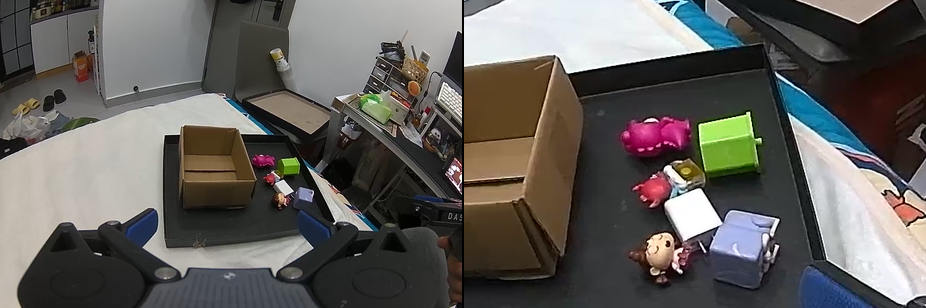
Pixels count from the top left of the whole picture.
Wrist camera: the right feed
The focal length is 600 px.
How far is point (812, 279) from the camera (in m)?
0.12
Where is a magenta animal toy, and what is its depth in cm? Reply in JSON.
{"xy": [654, 134], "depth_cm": 57.0}
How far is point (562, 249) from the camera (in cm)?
48.4
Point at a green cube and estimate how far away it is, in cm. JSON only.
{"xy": [728, 145], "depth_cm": 51.7}
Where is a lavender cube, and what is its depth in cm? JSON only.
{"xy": [742, 245], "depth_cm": 43.5}
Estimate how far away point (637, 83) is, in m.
0.67
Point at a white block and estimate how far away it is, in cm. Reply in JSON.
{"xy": [692, 215], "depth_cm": 49.8}
